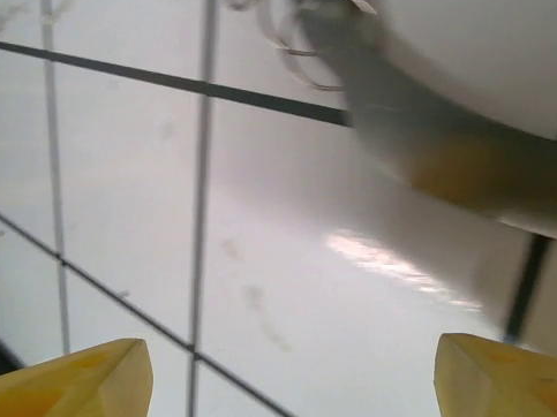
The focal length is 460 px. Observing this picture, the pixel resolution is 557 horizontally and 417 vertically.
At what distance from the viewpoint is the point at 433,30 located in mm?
96

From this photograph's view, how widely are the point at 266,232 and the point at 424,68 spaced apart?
0.07m

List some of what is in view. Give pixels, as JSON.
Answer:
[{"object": "keyring band", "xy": [433, 141]}]

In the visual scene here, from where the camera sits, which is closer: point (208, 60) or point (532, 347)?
point (532, 347)

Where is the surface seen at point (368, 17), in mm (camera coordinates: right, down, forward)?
(21, -44, 103)

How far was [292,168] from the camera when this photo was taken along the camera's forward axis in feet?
0.42

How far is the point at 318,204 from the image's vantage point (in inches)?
4.91

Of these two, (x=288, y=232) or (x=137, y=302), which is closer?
(x=288, y=232)

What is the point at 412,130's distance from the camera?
103 mm

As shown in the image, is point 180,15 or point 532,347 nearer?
point 532,347

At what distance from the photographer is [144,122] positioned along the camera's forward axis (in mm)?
164

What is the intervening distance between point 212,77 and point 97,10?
6.5cm

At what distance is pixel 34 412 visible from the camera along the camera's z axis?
72mm

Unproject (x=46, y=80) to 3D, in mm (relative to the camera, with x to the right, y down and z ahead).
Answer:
(-104, -58, 201)

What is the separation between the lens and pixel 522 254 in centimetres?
9.5

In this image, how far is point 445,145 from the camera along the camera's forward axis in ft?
0.32

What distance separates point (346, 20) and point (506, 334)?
8.0 cm

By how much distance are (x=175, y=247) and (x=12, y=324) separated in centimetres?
19.4
